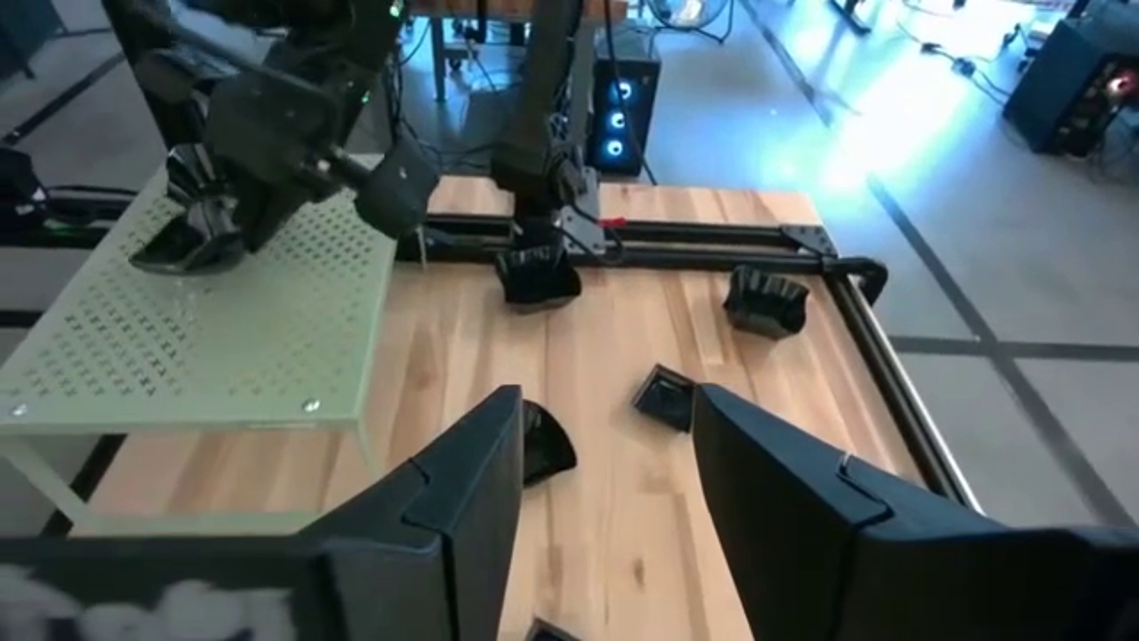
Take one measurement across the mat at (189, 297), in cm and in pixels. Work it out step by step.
True size ~ 23.2 cm
Edge pixels: (55, 302), (385, 291)
Size in pixels = sqrt((385 - 55)**2 + (302 - 291)**2) = 330 px
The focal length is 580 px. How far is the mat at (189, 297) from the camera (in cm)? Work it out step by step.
Depth = focal length * true size / size in pixels = 580 * 23.2 / 330 = 40.8 cm
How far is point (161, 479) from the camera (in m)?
0.481
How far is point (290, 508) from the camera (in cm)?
47.3
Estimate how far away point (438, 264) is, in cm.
70.1
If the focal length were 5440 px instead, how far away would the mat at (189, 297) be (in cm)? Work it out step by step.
Depth = focal length * true size / size in pixels = 5440 * 23.2 / 330 = 382.4 cm
